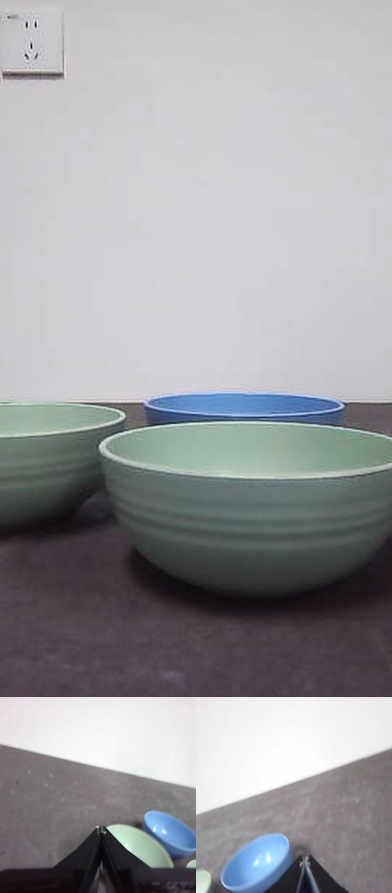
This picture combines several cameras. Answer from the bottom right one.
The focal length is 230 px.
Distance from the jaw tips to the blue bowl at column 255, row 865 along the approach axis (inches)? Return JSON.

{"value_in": 11.0}

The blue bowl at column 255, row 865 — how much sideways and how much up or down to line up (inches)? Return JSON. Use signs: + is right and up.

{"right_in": -3.9, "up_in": -7.4}

